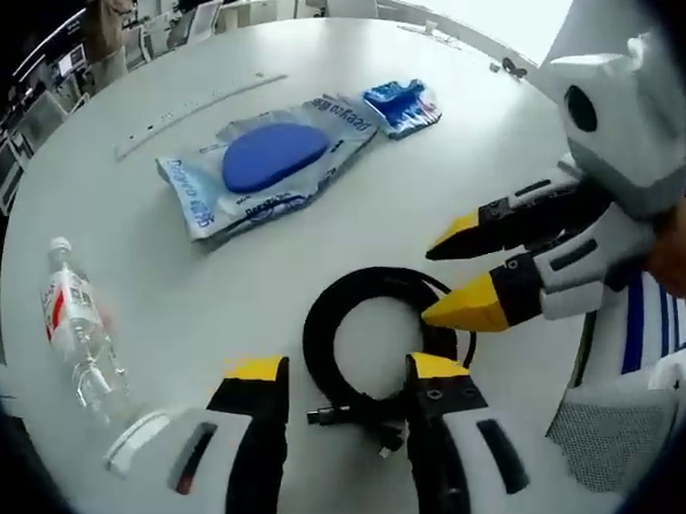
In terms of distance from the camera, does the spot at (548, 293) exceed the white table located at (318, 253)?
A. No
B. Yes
A.
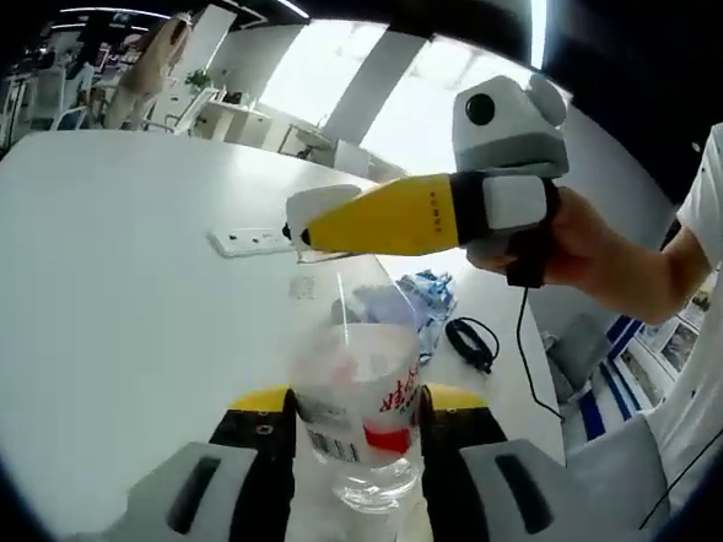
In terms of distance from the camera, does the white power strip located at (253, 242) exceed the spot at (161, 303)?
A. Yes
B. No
A.
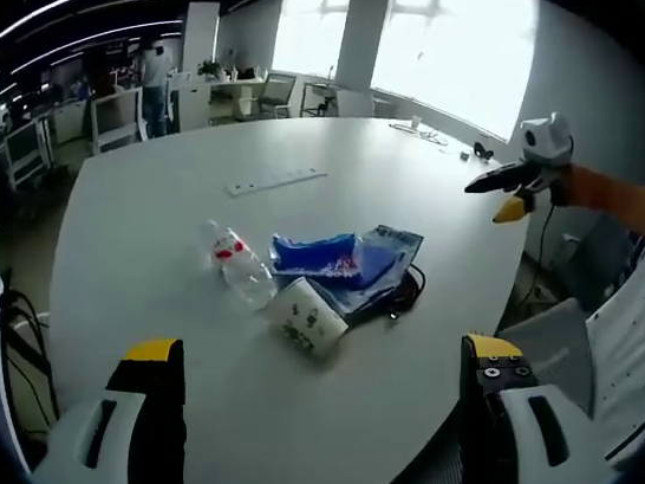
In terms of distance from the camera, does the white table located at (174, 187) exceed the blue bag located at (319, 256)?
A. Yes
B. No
A.
